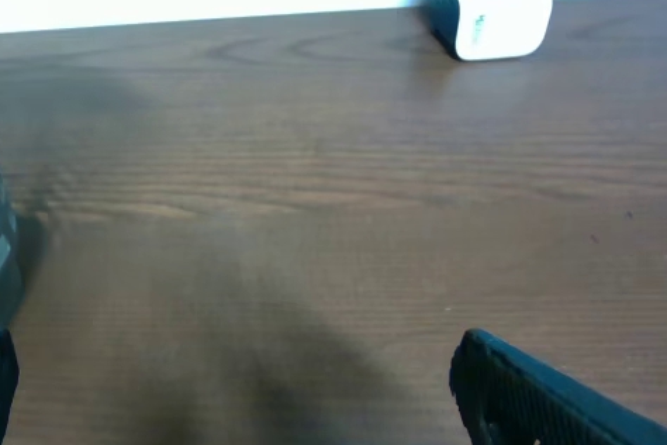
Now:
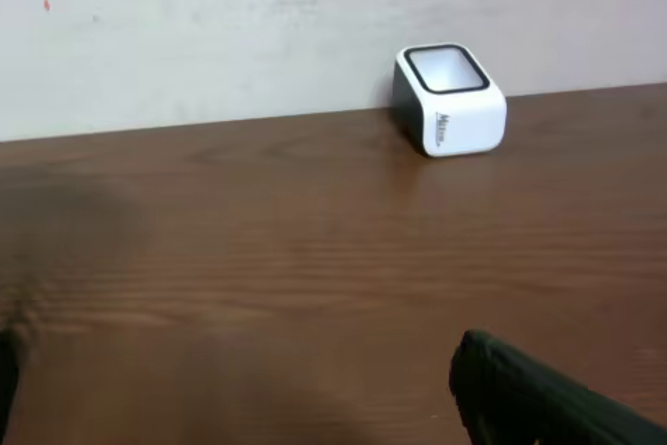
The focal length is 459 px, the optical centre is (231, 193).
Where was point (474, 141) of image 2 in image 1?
[511, 44]
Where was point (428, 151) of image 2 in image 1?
[460, 54]
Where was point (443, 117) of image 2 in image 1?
[481, 17]
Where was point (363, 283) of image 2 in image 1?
[384, 184]
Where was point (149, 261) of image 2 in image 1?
[168, 156]
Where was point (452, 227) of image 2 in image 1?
[479, 132]
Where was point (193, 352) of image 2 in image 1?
[212, 243]
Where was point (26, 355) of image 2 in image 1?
[49, 240]
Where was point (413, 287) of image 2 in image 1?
[434, 190]
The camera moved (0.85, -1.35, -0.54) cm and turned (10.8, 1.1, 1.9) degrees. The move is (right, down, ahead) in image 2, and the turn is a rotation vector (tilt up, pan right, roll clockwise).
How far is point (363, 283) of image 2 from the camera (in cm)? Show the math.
In image 1: (384, 184)
Lens distortion: small
Without the rotation = (384, 184) rotated by (-10.8, -1.1, -1.9) degrees = (377, 266)
Shift in y = 266 - 283 = -17 px
Pixels from centre = 266 - 193 = 73 px
Depth = (focal length × move down - pixels from centre × move ahead) / shift = (459 × (-1.35) - 73 × (-0.54)) / (-17) = (-619.65 - (-39.42)) / (-17) = -580.23 / (-17) = 34.1 cm
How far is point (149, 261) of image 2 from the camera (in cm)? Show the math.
In image 1: (168, 156)
Lens distortion: small
Without the rotation = (168, 156) rotated by (-10.8, -1.1, -1.9) degrees = (159, 245)
Shift in y = 245 - 261 = -16 px
Pixels from centre = 245 - 193 = 52 px
Depth = (focal length × move down - pixels from centre × move ahead) / shift = (459 × (-1.35) - 52 × (-0.54)) / (-16) = (-619.65 - (-28.08)) / (-16) = -591.57 / (-16) = 37.0 cm
